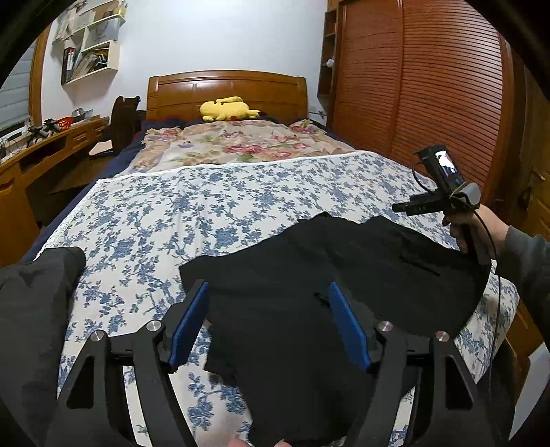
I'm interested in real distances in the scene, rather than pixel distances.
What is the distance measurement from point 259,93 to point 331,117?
63.4 cm

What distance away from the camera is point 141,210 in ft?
1.390

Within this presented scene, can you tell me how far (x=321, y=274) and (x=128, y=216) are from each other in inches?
16.61

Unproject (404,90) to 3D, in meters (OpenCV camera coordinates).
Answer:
(0.735, -0.778, 0.793)

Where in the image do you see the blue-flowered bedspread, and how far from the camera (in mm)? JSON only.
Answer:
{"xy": [172, 220], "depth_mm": 401}

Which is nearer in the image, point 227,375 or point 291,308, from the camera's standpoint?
point 227,375

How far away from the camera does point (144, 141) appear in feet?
3.426

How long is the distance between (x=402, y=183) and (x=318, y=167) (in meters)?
0.327

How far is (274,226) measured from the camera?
419mm

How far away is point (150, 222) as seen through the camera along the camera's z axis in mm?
392

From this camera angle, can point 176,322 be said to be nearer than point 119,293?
Yes

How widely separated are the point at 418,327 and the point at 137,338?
1.002ft

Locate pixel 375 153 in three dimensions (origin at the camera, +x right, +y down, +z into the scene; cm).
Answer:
(49.1, -36.4, 85.7)

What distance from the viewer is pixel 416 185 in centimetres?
64.6

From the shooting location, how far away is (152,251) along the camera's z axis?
0.329 metres

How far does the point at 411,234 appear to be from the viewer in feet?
1.240

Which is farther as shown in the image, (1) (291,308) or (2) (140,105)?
(2) (140,105)

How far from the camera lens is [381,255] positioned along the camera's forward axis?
33.3cm
